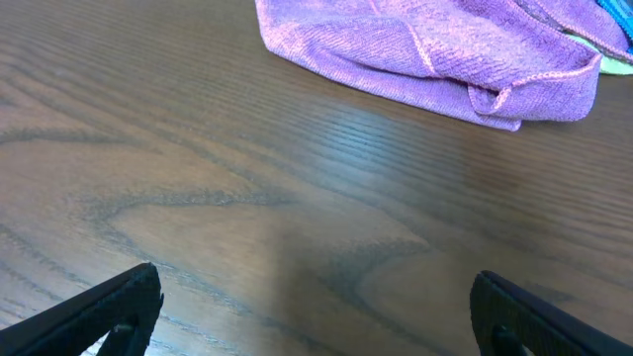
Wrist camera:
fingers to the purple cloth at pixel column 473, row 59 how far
17.1 cm
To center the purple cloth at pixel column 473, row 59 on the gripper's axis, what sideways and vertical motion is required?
right 9.4 cm and up 5.5 cm
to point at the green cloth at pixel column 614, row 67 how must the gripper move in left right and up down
right 22.3 cm and up 4.6 cm
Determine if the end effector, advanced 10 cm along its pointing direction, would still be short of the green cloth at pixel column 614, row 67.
yes
